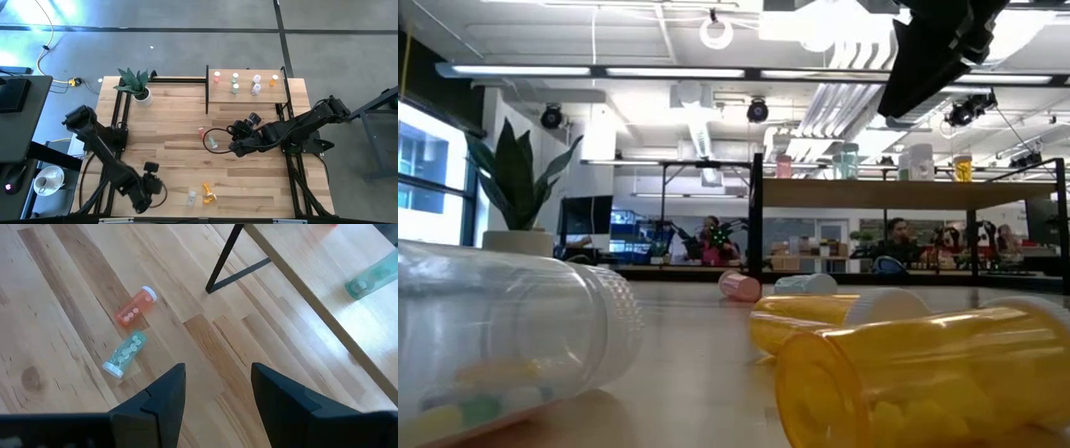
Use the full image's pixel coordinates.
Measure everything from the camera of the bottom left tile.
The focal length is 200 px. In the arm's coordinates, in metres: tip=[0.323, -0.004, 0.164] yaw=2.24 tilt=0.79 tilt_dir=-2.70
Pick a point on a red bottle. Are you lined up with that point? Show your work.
Red bottle: pixel (134, 308)
Spot straight below the gripper: (181, 402)
Error right in the picture ≈ -0.078 m
Error up in the picture ≈ 0.130 m
Picture right, in the arm's axes = (cos(yaw), sin(yaw)) = (cos(2.24), sin(2.24)) = (-0.620, 0.784)
Picture up, in the arm's axes = (-sin(yaw), cos(yaw)) = (-0.784, -0.620)
Move = error right × picture right + error up × picture up = -0.078 × (-0.620, 0.784) + 0.130 × (-0.784, -0.620) = (-0.054, -0.142) m
New position = tip + move = (0.323, -0.004) + (-0.054, -0.142) = (0.269, -0.146) m
Distance to move = √((-0.054)² + (-0.142)²) = 0.152 m
Lined up (within 0.02 m)? 0.152 ≥ 0.02, so no
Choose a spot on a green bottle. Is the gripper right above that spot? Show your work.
Green bottle: pixel (124, 355)
Spot straight below the gripper: (181, 402)
Error right in the picture ≈ -0.078 m
Error up in the picture ≈ 0.054 m
Picture right, in the arm's axes = (cos(yaw), sin(yaw)) = (cos(2.24), sin(2.24)) = (-0.620, 0.784)
Picture up, in the arm's axes = (-sin(yaw), cos(yaw)) = (-0.784, -0.620)
Move = error right × picture right + error up × picture up = -0.078 × (-0.620, 0.784) + 0.054 × (-0.784, -0.620) = (0.006, -0.095) m
New position = tip + move = (0.323, -0.004) + (0.006, -0.095) = (0.329, -0.099) m
Distance to move = √(0.006² + (-0.095)²) = 0.095 m
Lined up (within 0.02 m)? 0.095 ≥ 0.02, so no
